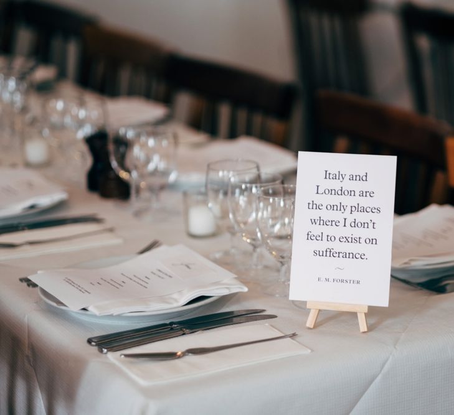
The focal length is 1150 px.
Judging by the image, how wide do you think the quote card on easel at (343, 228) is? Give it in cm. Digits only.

13

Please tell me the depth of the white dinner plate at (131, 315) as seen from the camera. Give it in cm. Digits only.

147

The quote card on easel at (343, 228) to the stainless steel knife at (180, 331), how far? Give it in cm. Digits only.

24

